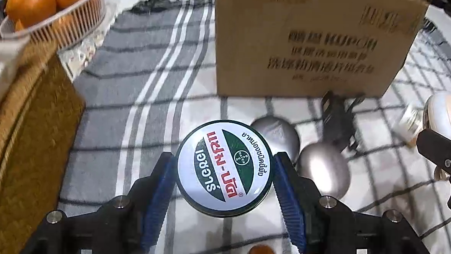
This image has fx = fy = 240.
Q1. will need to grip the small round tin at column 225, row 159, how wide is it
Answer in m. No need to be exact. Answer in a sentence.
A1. From the image, the width of the small round tin at column 225, row 159 is estimated at 0.04 m.

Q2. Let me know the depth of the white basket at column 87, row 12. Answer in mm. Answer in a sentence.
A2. From the viewpoint of this photo, the white basket at column 87, row 12 is 349 mm away.

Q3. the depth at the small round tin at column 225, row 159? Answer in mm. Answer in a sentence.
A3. Seen from the camera, the small round tin at column 225, row 159 lies at a depth of 107 mm.

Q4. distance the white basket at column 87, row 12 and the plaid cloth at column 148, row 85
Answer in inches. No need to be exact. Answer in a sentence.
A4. Between the white basket at column 87, row 12 and the plaid cloth at column 148, row 85, the distance is 8 in.

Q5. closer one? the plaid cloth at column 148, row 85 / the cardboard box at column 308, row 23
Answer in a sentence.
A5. Comparing the plaid cloth at column 148, row 85 with the cardboard box at column 308, row 23, the nearer to the camera is the cardboard box.

